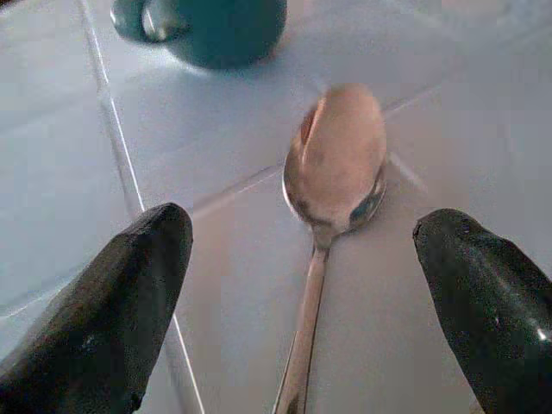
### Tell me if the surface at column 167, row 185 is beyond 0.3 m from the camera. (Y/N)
N

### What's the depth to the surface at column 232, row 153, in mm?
158

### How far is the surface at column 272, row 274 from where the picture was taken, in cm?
11.7

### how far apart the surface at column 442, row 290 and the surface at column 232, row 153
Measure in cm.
10.4

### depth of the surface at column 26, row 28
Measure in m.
0.254

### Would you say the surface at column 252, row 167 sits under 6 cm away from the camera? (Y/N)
N

